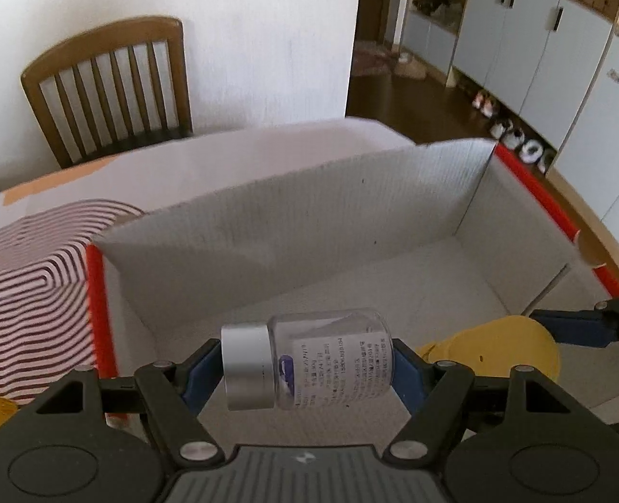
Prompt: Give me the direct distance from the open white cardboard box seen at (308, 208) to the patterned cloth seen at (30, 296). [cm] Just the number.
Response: 25.6

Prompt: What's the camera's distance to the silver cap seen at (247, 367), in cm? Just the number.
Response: 12.2

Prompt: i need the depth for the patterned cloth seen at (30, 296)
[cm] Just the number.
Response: 24.6

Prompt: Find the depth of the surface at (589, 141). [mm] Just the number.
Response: 1294

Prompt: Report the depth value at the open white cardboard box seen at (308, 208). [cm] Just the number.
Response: 21.7

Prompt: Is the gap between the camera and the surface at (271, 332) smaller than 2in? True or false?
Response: False.

